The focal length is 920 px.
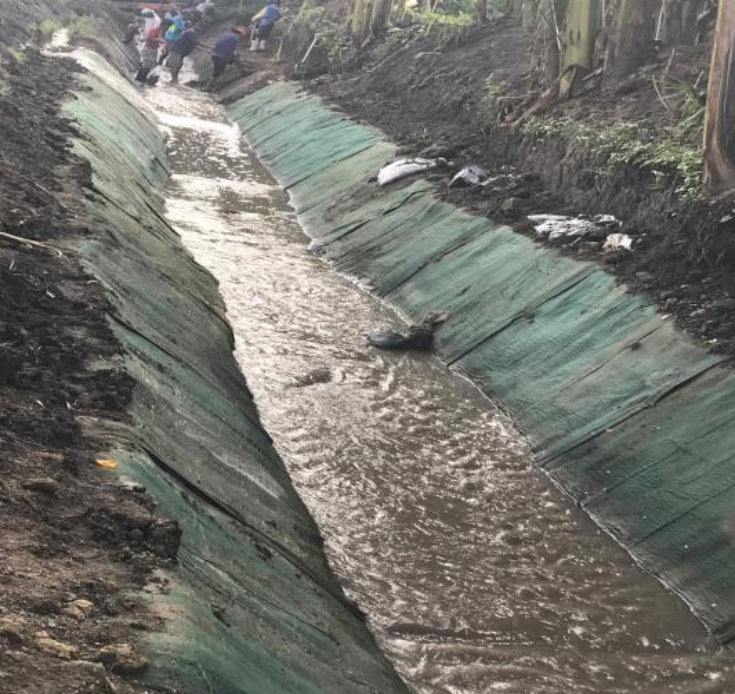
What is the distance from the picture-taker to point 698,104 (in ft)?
24.9

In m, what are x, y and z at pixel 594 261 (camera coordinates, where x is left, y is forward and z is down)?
(-1.65, 6.72, -0.62)

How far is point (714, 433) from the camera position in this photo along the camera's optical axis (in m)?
4.77

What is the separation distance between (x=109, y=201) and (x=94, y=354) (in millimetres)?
3506

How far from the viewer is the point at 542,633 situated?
4130 mm

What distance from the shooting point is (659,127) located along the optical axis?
7963mm

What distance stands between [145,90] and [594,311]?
15655 mm

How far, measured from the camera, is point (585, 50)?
10059 mm

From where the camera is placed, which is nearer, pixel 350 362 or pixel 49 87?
pixel 350 362

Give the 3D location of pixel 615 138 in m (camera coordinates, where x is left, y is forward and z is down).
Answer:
(-2.14, 7.96, -1.80)

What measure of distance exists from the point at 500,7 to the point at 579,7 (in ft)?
23.6

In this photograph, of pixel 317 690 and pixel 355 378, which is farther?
pixel 355 378

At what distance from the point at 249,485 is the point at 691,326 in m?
2.87

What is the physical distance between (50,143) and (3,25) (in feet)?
28.0

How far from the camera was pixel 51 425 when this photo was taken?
12.4 ft

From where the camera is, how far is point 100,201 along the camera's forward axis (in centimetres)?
737

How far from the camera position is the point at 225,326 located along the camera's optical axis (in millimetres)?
6904

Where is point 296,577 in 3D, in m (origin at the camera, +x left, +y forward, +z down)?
(0.29, 3.76, 0.93)

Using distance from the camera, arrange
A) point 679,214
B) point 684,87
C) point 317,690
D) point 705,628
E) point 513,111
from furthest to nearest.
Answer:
point 513,111 > point 684,87 > point 679,214 > point 705,628 > point 317,690

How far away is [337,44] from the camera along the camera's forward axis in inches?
722

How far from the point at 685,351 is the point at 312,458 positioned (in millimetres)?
2248

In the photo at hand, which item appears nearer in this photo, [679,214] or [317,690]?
[317,690]

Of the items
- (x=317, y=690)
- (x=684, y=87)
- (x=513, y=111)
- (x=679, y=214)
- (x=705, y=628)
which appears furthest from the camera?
(x=513, y=111)
